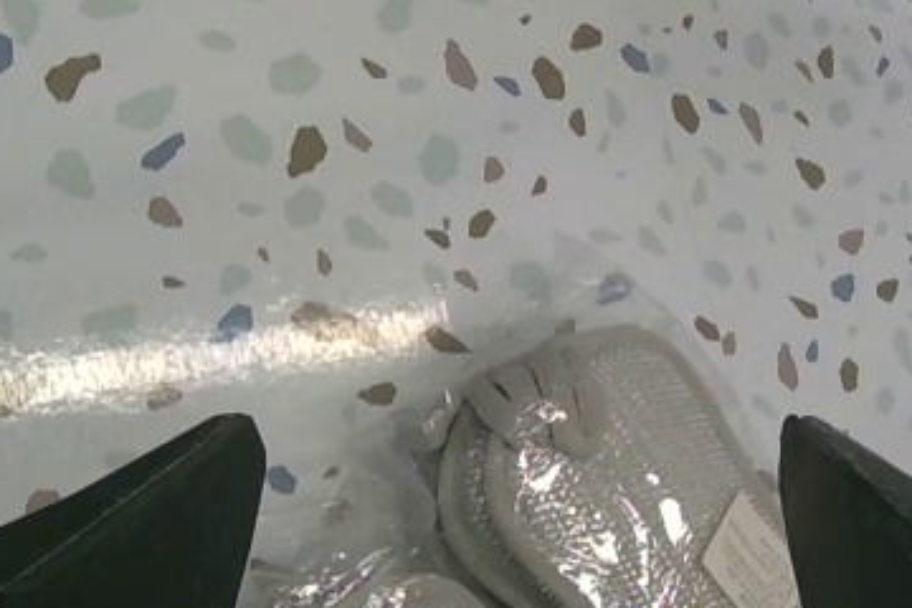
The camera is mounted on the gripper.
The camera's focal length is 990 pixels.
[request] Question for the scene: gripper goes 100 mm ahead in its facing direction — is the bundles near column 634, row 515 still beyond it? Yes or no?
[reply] No
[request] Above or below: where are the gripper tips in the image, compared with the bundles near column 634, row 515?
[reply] In the image, the gripper tips are above the bundles near column 634, row 515.
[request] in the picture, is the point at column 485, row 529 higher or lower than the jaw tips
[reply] The point at column 485, row 529 is lower in the picture.
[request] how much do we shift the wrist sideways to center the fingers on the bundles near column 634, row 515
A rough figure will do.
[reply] Around 3 cm to the right.
